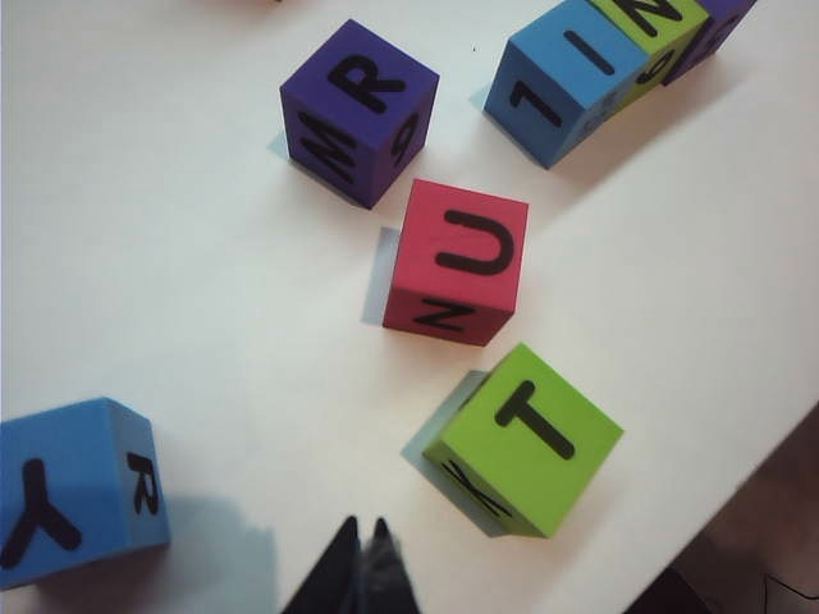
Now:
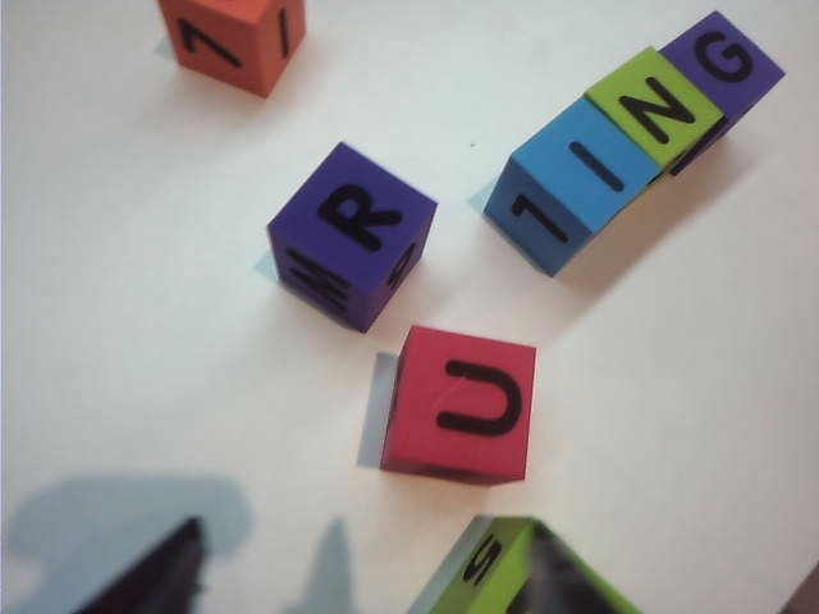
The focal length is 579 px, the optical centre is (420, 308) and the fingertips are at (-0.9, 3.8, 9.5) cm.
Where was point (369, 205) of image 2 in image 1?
[375, 74]
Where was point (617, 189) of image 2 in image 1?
[608, 73]
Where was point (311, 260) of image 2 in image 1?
[320, 119]
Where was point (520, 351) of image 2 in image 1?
[513, 205]
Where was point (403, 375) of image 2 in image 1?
[406, 225]
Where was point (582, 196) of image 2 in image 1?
[575, 77]
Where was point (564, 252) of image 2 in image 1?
[558, 139]
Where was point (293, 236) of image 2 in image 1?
[304, 95]
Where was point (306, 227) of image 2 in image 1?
[316, 88]
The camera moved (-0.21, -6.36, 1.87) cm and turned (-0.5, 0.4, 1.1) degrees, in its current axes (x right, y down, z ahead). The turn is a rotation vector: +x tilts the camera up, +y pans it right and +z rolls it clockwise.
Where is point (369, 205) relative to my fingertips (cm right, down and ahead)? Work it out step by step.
Same point in image 1: (375, 74)
Lens distortion: small
Corrected for the turn = (375, 74) rotated by (0.5, -0.4, -1.1) degrees = (366, 69)
Shift in y = 69 - 205 = -136 px
Pixels from centre = 69 - 308 = -239 px
Depth = (focal length * move down - pixels from centre * move ahead) / shift = (579 * (-6.36) - (-239) * 1.87) / (-136) = (-3682.44 - (-446.93)) / (-136) = -3235.51 / (-136) = 23.8 cm
Right of the camera = (x - centre x) * depth / focal length = (369 - 420) * 23.8 / 579 = -2.1 cm
Down from the camera = (y - centre y) * depth / focal length = (205 - 308) * 23.8 / 579 = -4.2 cm
From the fingertips = (right, down, depth) - fingertips = (-2.1, -4.2, 23.8) - (-0.9, 3.8, 9.5) = (-1.2, -8.0, 14.3) cm
Is that point where the fingertips would close? no
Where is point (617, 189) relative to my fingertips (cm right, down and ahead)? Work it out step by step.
Same point in image 1: (608, 73)
Lens distortion: small
Corrected for the turn = (608, 73) rotated by (0.5, -0.4, -1.1) degrees = (600, 64)
Shift in y = 64 - 189 = -125 px
Pixels from centre = 64 - 308 = -244 px
Depth = (focal length * move down - pixels from centre * move ahead) / shift = (579 * (-6.36) - (-244) * 1.87) / (-125) = (-3682.44 - (-456.28)) / (-125) = -3226.16 / (-125) = 25.8 cm
Right of the camera = (x - centre x) * depth / focal length = (617 - 420) * 25.8 / 579 = 8.8 cm
Down from the camera = (y - centre y) * depth / focal length = (189 - 308) * 25.8 / 579 = -5.3 cm
From the fingertips = (right, down, depth) - fingertips = (8.8, -5.3, 25.8) - (-0.9, 3.8, 9.5) = (9.7, -9.1, 16.3) cm
Is that point where the fingertips would close? no
